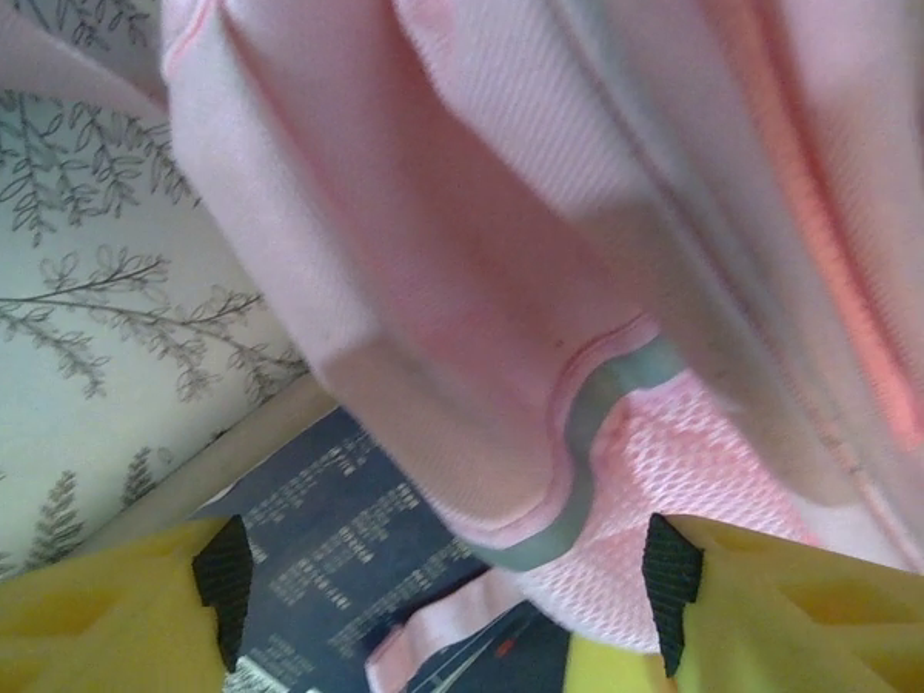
(1) What lateral offset separates the QR code from the gripper's fingertips? A rough figure will do. Answer in a sentence.
Solution: To be in line with the QR code, the fingertips should slide 6 centimetres left.
(2) In the approach direction, what's the distance between the fingertips and the QR code? A rough figure will do. Answer in a sentence.
Solution: The remaining forward travel before the fingers are even with the QR code is 4 centimetres.
(3) Vertical misalignment, gripper frame, to the QR code: how much and which way? A rough figure will do. Answer in a sentence.
Solution: The up/down offset of the QR code from the tool axis, in the gripper's frame, is 10 centimetres down.
